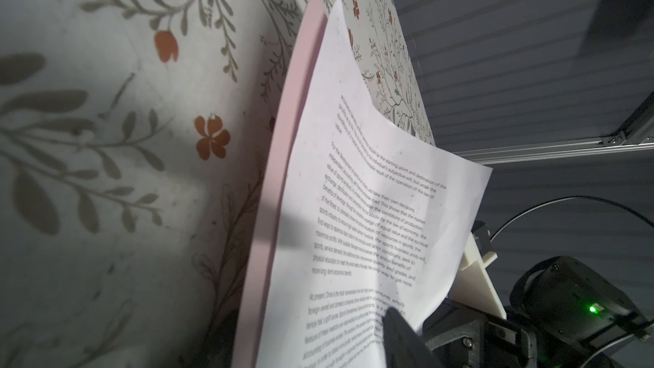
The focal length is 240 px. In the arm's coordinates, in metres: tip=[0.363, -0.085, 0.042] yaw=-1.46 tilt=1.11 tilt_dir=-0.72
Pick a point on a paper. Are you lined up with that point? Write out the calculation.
Paper: at (381, 204)
Where the gripper would land if it went straight down: (256, 311)
Gap right in the picture: about 0.104 m
Gap up in the picture: about 0.053 m
Picture right, in the arm's axes = (cos(yaw), sin(yaw)) = (cos(-1.46), sin(-1.46)) = (0.111, -0.994)
Picture up, in the arm's axes = (-sin(yaw), cos(yaw)) = (0.994, 0.111)
Move = gap right * picture right + gap up * picture up = 0.104 * (0.111, -0.994) + 0.053 * (0.994, 0.111) = (0.064, -0.097) m
Goal = tip + move = (0.363, -0.085) + (0.064, -0.097) = (0.427, -0.182) m
Length of the move = sqrt(0.064^2 + (-0.097)^2) = 0.116 m
Lined up (within 0.02 m)? 0.116 >= 0.02, so no
